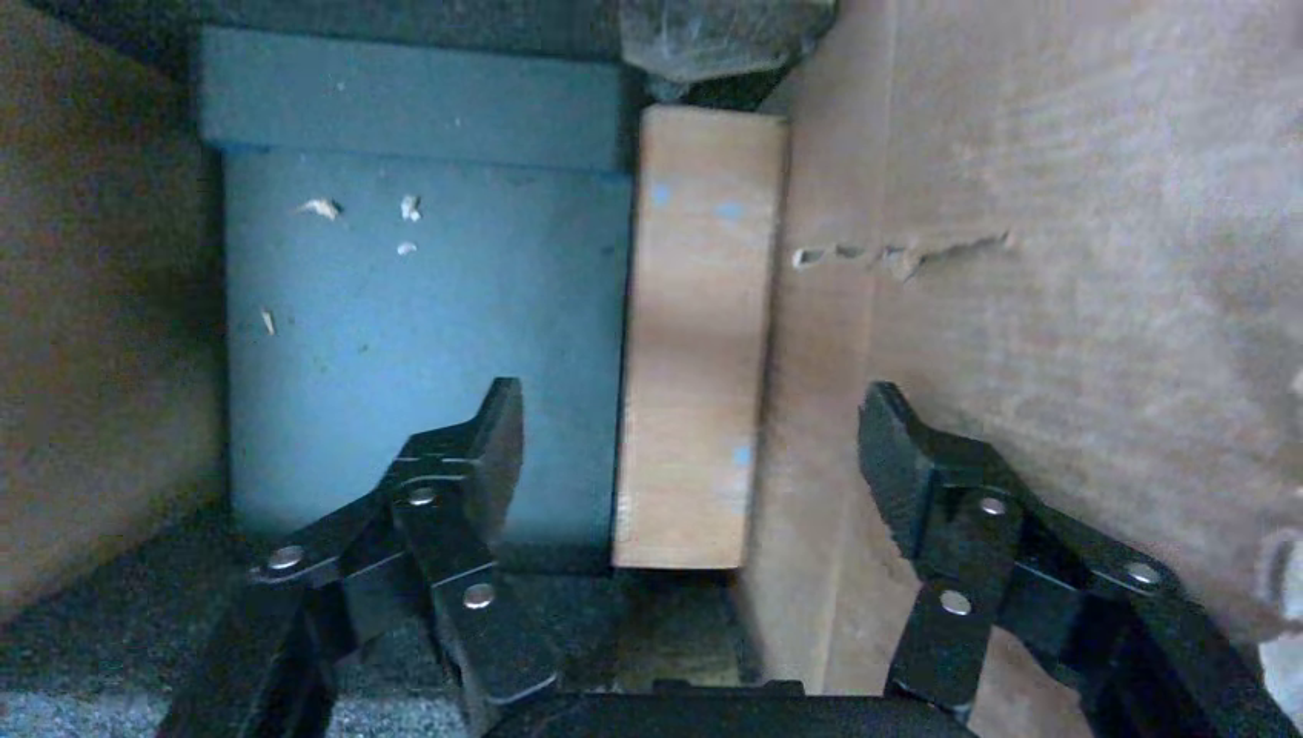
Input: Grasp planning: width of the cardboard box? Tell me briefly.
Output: I'd estimate 5.4 cm.
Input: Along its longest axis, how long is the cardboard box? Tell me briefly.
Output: It measures roughly 17.6 cm.
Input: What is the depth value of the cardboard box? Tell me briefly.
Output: Somewhere near 25.4 cm.
